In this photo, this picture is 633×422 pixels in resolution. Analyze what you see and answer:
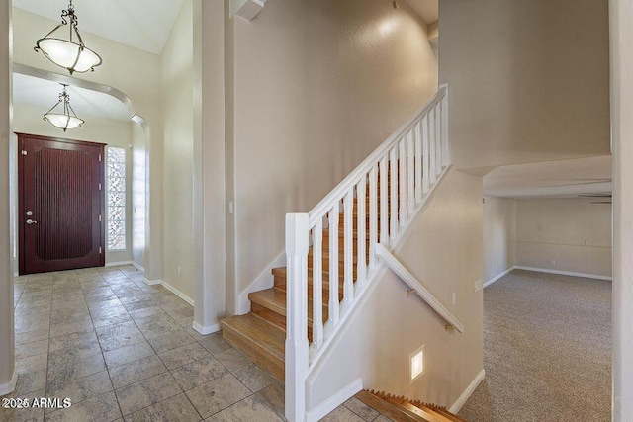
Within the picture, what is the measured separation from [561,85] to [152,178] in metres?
4.97

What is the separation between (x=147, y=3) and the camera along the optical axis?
3.57 meters

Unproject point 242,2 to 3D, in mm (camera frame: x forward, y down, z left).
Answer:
(2508, -1854, 655)

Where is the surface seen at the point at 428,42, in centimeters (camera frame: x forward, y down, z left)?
(551, -328, -219)

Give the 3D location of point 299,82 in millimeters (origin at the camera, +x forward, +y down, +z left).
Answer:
(3127, -1424, 192)

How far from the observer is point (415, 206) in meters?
2.53

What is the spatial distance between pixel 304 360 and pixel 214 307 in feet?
4.82

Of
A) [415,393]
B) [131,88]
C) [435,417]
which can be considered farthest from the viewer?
[131,88]

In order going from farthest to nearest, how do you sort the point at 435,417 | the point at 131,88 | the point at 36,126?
the point at 36,126
the point at 131,88
the point at 435,417

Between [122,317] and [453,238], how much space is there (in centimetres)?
366

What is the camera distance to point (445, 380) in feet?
10.0

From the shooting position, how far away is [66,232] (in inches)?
218

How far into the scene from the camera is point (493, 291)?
6.82m

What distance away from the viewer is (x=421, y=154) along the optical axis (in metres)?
2.79

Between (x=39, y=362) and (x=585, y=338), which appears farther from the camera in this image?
(x=585, y=338)

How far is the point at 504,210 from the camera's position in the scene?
834cm

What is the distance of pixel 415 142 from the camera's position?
8.41ft

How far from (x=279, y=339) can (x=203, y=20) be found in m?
3.00

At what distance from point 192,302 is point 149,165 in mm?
2222

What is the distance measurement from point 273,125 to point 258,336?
2.00 meters

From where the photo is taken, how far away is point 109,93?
4008mm

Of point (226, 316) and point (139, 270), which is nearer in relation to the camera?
point (226, 316)
